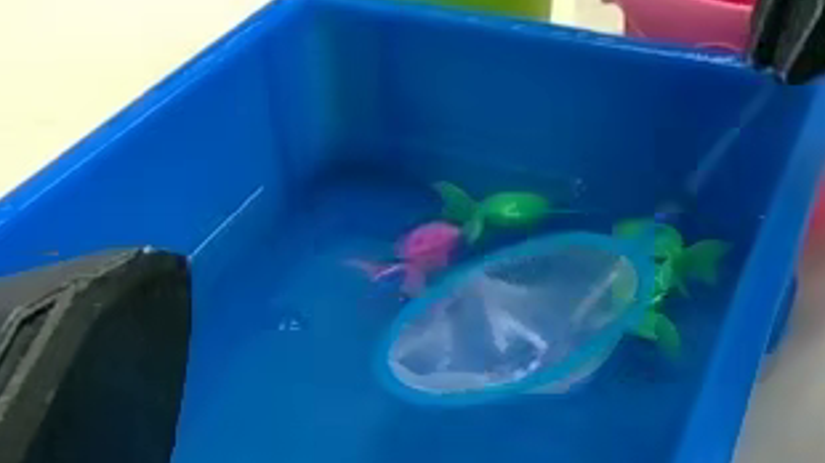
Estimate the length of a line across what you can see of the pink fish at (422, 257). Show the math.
Real size ≈ 3.2 cm
Opposite edges: (379, 281), (461, 237)
Size in the image = √((461 − 379)² + (281 − 237)²) = 93 px
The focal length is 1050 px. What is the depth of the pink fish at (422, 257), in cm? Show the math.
Distance from the camera = focal length × real size / size in the image = 1050 × 3.2 / 93 = 36.1 cm
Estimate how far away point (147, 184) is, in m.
0.32
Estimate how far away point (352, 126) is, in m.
0.38
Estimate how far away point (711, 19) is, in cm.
30.4
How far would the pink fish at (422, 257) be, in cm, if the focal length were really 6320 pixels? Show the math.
Distance from the camera = focal length × real size / size in the image = 6320 × 3.2 / 93 = 217.5 cm
